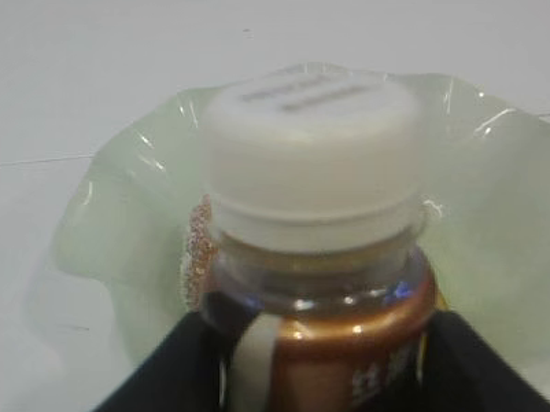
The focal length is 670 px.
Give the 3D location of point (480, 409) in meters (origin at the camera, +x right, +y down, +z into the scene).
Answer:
(0.026, 0.026, 0.085)

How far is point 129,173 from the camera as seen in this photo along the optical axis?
11.44 inches

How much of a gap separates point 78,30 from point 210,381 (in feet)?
1.559

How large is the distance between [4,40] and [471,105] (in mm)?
363

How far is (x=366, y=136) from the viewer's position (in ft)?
0.311

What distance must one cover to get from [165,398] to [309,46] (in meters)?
0.443

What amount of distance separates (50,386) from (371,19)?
0.390 m

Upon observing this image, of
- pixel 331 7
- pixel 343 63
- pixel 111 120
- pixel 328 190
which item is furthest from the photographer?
pixel 331 7

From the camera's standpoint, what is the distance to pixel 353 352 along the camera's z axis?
0.319ft

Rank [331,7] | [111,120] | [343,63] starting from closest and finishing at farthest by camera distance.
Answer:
1. [111,120]
2. [343,63]
3. [331,7]

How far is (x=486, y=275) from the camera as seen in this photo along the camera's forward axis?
29.5 centimetres

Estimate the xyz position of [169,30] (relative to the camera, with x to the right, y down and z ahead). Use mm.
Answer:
(-82, -137, 529)

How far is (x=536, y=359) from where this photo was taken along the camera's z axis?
0.868ft

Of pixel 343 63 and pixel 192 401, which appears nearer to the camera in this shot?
pixel 192 401

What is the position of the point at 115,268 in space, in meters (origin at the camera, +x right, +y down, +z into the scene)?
(-0.059, 0.023, 0.256)

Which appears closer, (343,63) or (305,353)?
(305,353)

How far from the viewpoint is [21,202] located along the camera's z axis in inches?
14.04

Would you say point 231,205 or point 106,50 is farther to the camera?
point 106,50

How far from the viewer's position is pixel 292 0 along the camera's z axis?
58.0 cm

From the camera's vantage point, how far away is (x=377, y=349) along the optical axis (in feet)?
0.323

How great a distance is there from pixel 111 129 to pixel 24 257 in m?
0.114

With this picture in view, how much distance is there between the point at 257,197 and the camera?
9.6 cm

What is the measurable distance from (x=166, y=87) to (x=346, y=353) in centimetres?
38.1
